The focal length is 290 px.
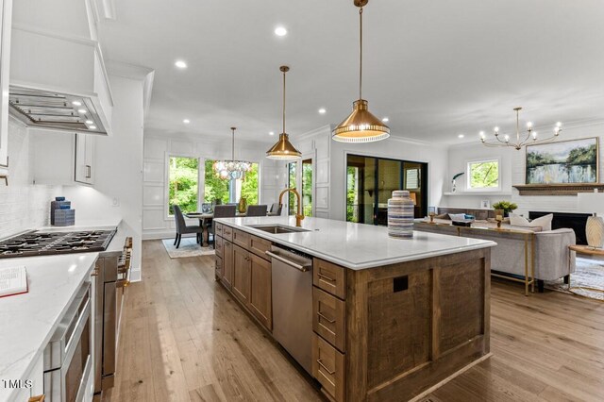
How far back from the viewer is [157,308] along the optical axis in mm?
3100

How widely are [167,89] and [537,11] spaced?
184 inches

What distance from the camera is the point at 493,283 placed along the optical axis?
13.4 ft

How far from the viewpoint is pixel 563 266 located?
3.71 meters

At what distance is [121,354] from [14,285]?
1.49m

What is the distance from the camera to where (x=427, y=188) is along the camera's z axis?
873 cm

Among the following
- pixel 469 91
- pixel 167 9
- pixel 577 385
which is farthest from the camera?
pixel 469 91

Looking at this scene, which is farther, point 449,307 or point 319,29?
point 319,29

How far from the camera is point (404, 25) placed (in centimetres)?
285

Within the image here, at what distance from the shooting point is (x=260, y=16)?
2.72 metres

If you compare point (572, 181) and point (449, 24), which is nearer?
point (449, 24)

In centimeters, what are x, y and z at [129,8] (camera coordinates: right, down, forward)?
(-156, -173, 262)

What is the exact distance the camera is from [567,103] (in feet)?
16.5

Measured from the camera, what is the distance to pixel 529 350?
2299 millimetres

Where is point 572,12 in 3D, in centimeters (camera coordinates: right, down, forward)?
(243, -169, 260)

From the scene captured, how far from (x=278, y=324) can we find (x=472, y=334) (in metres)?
1.42

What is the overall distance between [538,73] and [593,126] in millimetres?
3745

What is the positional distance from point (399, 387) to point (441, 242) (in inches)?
38.2

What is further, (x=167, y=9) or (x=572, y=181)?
(x=572, y=181)

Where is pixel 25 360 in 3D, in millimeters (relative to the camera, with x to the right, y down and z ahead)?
(-594, 343, 621)

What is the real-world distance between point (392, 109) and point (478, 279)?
4.19m

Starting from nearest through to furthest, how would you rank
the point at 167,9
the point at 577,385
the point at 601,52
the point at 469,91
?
the point at 577,385 < the point at 167,9 < the point at 601,52 < the point at 469,91

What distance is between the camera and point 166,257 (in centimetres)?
546
